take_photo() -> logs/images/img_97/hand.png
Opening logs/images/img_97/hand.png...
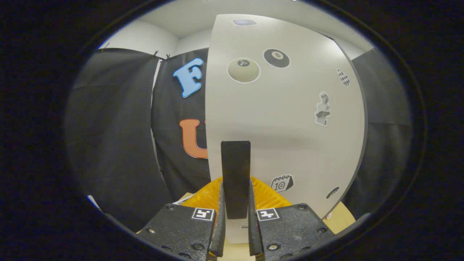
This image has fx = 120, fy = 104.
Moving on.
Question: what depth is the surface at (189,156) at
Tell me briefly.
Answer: Depth: 87 cm.

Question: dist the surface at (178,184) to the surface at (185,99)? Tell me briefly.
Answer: I get 90 cm.

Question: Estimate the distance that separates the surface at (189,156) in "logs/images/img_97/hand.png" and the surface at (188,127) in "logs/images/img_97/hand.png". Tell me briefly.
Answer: About 27 cm, straight-line.

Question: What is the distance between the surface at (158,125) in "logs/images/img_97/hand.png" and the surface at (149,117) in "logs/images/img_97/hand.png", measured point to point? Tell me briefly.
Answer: Around 14 cm, point to point.

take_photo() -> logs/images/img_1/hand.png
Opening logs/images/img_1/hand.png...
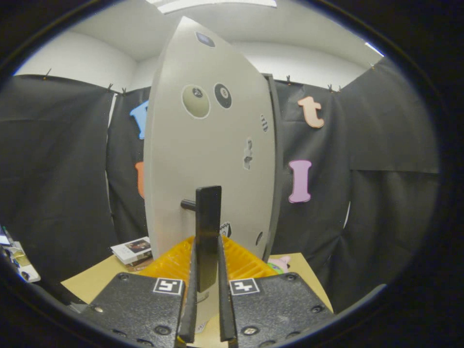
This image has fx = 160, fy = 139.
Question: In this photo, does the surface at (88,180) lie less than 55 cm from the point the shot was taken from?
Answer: no

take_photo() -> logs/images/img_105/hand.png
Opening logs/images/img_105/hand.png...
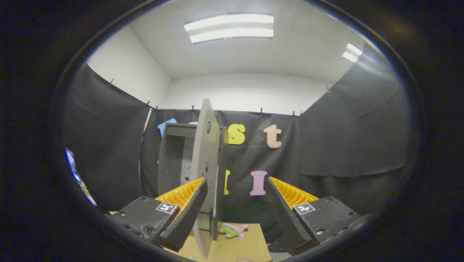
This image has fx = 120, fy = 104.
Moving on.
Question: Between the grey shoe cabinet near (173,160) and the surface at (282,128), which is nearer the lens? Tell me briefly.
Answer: The grey shoe cabinet near (173,160), it seems.

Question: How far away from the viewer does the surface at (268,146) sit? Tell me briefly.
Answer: I'd estimate 107 cm.

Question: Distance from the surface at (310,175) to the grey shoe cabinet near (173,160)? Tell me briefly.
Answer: 111 cm or so.

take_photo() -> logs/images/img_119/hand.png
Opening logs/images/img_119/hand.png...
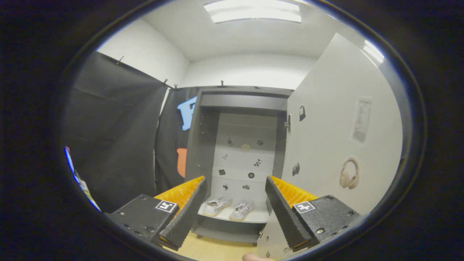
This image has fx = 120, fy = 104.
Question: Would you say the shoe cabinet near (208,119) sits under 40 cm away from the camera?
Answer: no

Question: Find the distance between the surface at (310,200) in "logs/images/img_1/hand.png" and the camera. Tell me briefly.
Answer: I'd estimate 90 cm.

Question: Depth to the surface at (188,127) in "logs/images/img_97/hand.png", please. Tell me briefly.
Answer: About 86 cm.

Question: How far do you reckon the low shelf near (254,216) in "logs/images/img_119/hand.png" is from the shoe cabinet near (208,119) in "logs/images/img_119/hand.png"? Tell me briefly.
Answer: They're about 59 cm apart.

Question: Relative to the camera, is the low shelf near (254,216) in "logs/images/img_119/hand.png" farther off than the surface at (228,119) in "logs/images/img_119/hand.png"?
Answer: no

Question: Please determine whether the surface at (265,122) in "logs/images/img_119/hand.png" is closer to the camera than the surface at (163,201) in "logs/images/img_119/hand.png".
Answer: no

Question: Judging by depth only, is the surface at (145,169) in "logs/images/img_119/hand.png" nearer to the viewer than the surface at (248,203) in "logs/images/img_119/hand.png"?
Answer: no

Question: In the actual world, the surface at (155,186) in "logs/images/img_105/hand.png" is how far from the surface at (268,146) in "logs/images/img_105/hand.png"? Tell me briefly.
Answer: Around 131 cm.

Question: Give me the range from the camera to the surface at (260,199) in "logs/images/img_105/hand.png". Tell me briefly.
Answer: The depth is 90 cm.

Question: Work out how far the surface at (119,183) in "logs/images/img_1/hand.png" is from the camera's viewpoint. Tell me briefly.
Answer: Depth: 91 cm.

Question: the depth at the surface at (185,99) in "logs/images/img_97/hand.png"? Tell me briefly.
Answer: 87 cm.

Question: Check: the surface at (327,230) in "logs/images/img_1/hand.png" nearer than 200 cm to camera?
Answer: yes

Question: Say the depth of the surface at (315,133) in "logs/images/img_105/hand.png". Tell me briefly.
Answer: The surface at (315,133) in "logs/images/img_105/hand.png" sits about 82 cm away.

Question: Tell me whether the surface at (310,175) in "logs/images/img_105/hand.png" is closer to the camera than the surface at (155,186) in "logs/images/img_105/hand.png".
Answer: yes

